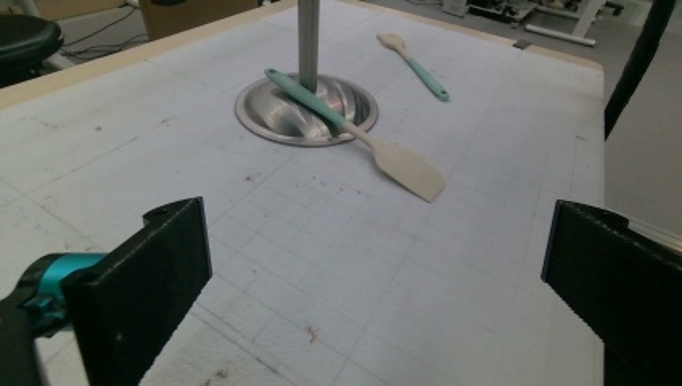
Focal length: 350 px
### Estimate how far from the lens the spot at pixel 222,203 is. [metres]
About 0.257 metres from the camera.

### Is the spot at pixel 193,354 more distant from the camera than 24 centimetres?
No

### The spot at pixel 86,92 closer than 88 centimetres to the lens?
Yes

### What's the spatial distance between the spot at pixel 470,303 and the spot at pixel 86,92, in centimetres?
My estimate is 40.6 centimetres.

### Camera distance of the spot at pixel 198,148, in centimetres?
Roughly 30.2 centimetres from the viewpoint.

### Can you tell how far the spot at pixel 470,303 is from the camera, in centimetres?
That's 21.4 centimetres.

